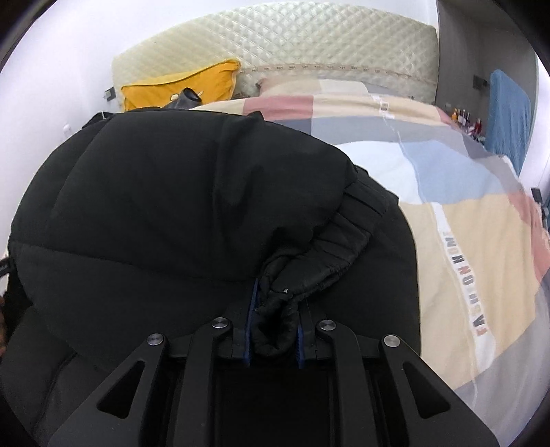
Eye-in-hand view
Quick one: depth of the spot at (178, 158)?
(A) 10.4 cm
(B) 16.9 cm
=> A
Distance of the spot at (357, 208) from the lens?
(A) 22.1 cm
(B) 11.1 cm
=> B
How far is the spot at (247, 300) from where the picture was taken?
(A) 9.4 cm
(B) 5.6 cm
=> A
Quick one: depth of the spot at (236, 156)?
(A) 10.5 cm
(B) 18.5 cm
=> A
how far away is the spot at (162, 253) from the camera in this shot
(A) 10.9 cm
(B) 19.5 cm
(C) 6.1 cm
=> A
I want to know how far the spot at (217, 119) is from the camera.
(A) 10.9 cm
(B) 5.5 cm
=> A
What depth would a depth sensor at the camera report for the spot at (316, 257)?
(A) 33.7 cm
(B) 18.7 cm
(C) 10.4 cm
=> C
What's the distance between the spot at (162, 253) and the spot at (178, 158)?
(A) 2.5 cm
(B) 5.4 cm
=> B
